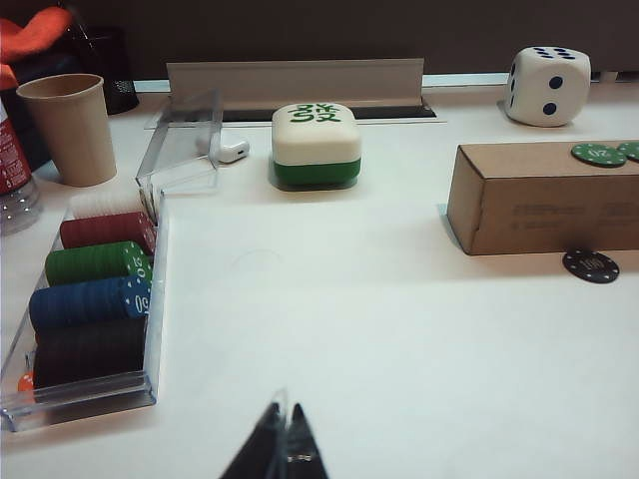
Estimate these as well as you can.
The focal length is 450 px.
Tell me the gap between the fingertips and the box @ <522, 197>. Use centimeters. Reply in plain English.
Close to 28.8 centimeters.
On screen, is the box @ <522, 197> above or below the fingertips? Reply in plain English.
The box @ <522, 197> appears above the fingertips in the image.
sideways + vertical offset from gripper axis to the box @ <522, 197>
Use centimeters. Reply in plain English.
To center the box @ <522, 197> on the tool axis, the gripper moves 14.8 centimeters right and 5.3 centimeters down.
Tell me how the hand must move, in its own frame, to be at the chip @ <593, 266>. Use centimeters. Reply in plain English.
The hand-frame displacement from the fingertips to the chip @ <593, 266> is 20.6 centimeters right, 10.4 centimeters down and 22.7 centimeters forward.
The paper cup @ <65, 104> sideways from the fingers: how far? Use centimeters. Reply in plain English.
Roughly 22.6 centimeters left for the paper cup @ <65, 104>.
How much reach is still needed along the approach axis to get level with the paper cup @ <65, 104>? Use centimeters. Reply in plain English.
It's 34.4 centimeters.
